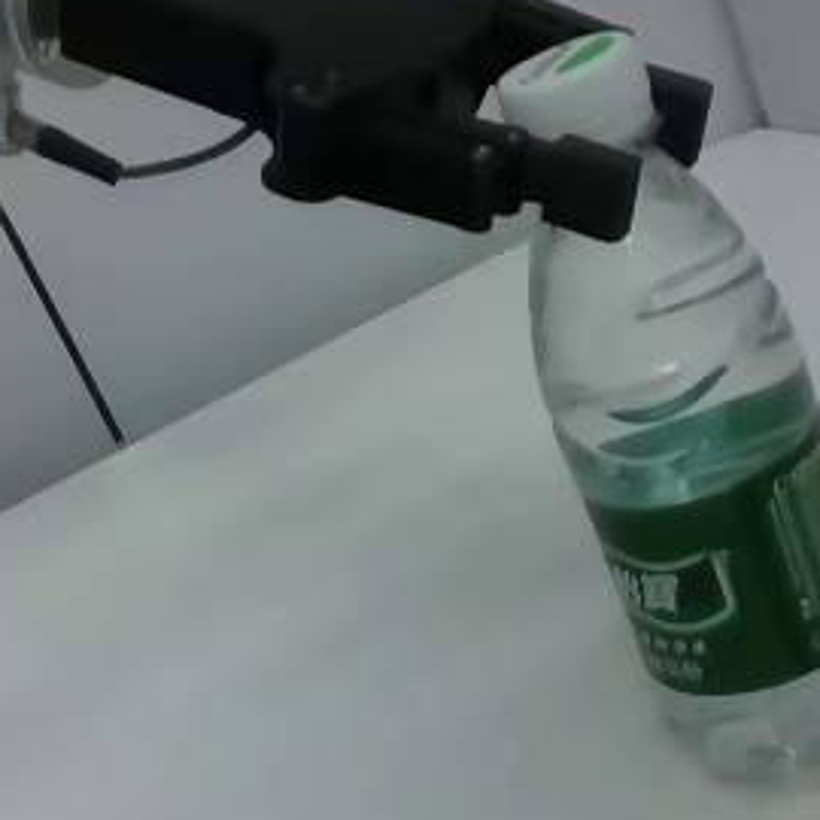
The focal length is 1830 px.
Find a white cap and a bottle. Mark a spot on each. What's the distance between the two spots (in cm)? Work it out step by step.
White cap: at (584, 89), depth ≈ 38.3 cm
Bottle: at (681, 399), depth ≈ 40.2 cm
Gap in the image plane ≈ 6.7 cm
Depth gap = 40.2 − 38.3 = 1.9 cm
Straight-line distance = √(gap in the image plane² + depth gap²) = √(6.7² + 1.9²) = 7.0 cm
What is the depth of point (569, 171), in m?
0.377
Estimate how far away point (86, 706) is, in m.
0.628
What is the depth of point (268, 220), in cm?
86.7
